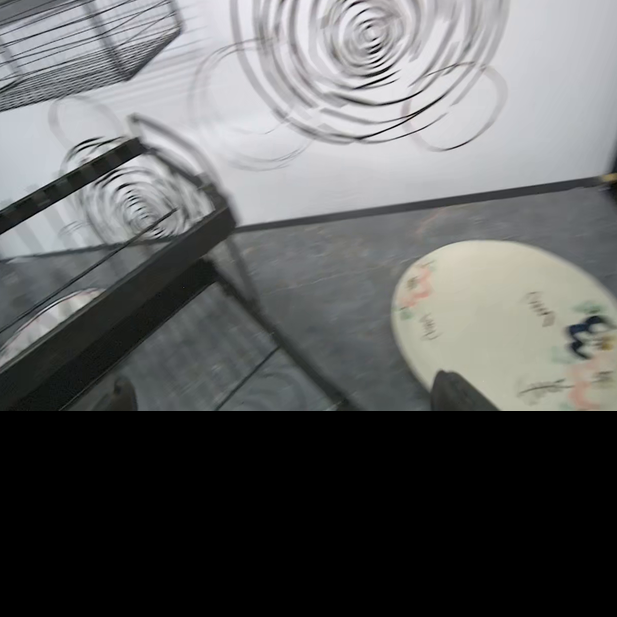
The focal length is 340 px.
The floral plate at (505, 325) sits 340 millimetres from the gripper's fingertips.
